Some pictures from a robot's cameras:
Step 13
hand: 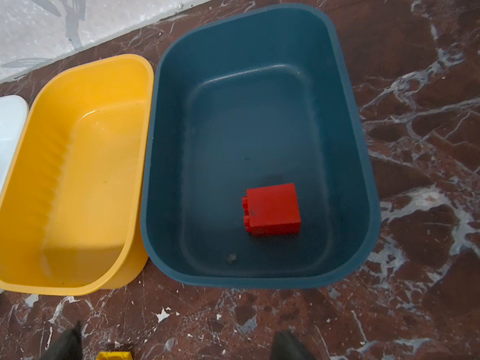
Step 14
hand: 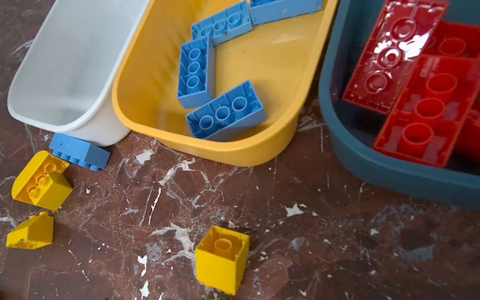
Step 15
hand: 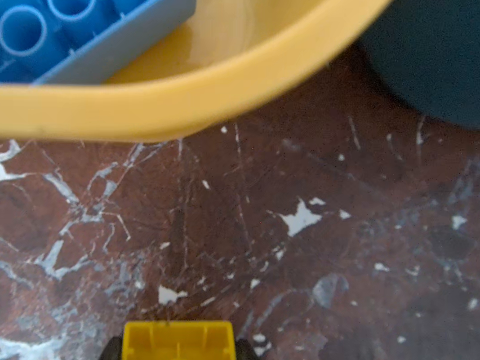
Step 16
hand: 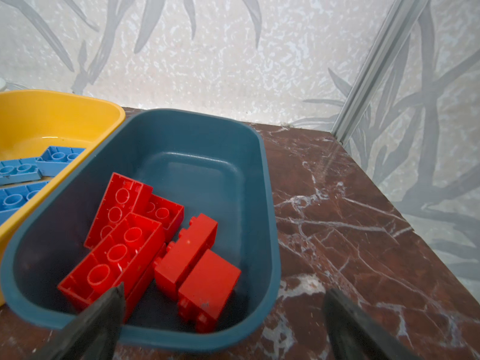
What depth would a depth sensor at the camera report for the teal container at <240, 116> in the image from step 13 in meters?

0.313 m.

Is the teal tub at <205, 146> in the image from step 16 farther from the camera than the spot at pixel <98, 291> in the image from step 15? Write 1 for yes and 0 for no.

1

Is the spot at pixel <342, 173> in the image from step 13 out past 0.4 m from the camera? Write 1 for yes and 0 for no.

0

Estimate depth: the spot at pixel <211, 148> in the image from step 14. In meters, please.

0.169 m.

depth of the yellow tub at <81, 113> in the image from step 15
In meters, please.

0.034 m.

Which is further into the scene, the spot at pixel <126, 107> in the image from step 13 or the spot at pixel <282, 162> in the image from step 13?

The spot at pixel <126, 107> in the image from step 13.

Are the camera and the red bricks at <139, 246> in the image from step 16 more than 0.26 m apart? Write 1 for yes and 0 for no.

0

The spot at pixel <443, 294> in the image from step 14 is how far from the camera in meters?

0.173 m.

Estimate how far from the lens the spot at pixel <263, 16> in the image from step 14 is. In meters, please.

0.271 m.

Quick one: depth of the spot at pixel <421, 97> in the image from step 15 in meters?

0.102 m.

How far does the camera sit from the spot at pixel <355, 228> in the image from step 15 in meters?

0.111 m.

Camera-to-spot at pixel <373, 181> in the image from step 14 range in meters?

0.187 m.

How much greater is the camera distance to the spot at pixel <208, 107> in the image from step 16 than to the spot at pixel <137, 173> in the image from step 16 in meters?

0.215 m.

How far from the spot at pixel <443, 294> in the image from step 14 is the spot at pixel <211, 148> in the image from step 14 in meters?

0.160 m.

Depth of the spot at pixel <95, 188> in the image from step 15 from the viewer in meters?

0.095 m.

